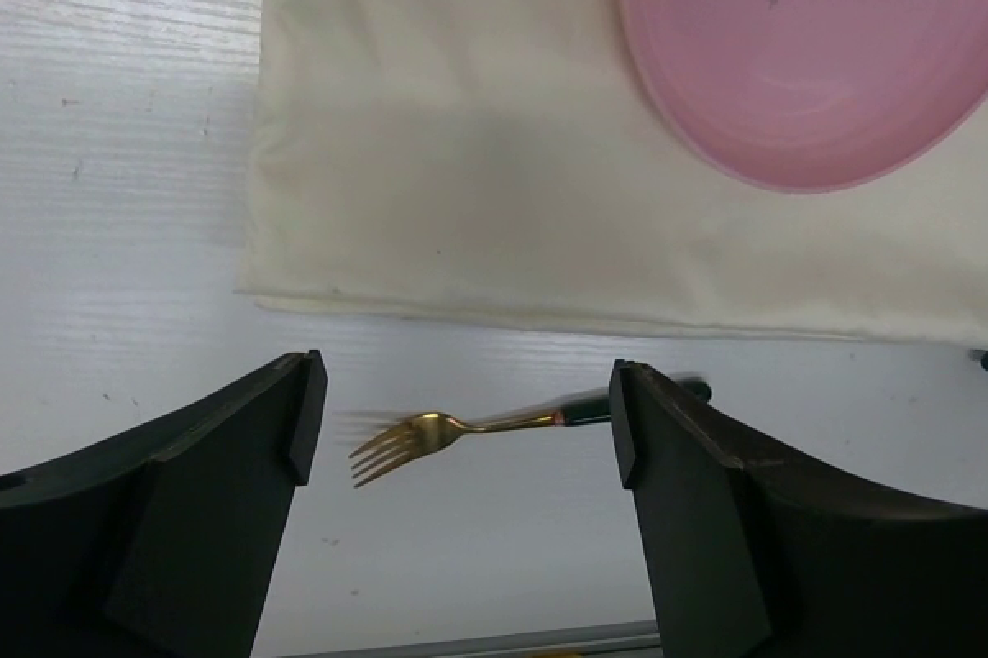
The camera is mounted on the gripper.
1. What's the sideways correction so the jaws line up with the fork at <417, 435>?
3.0 centimetres left to line up with the fork at <417, 435>.
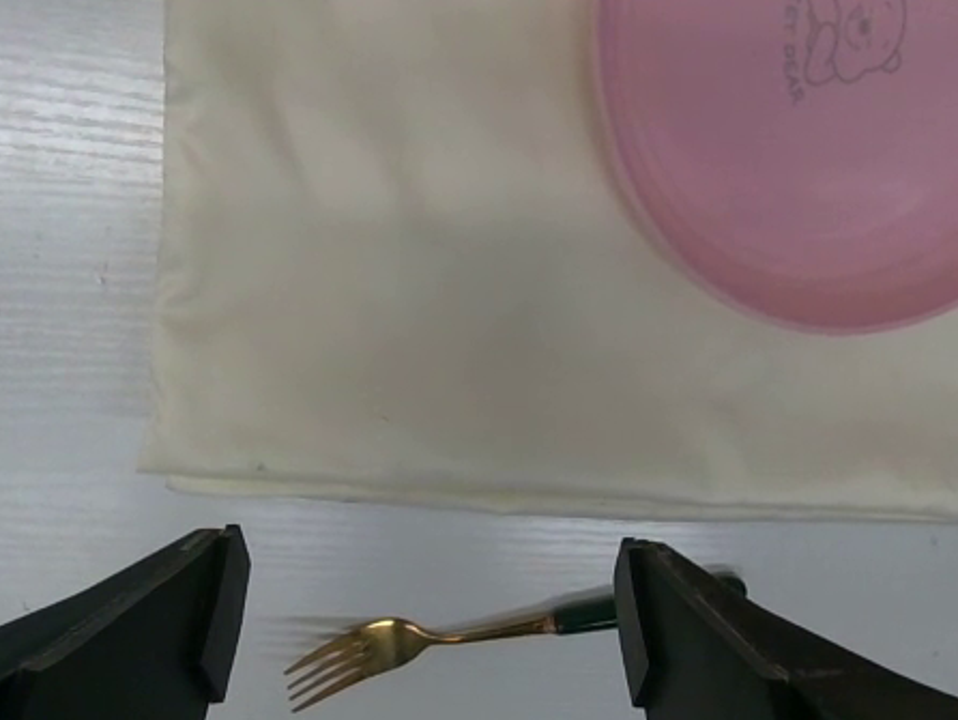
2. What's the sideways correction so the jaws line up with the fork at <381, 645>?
2.6 centimetres left to line up with the fork at <381, 645>.
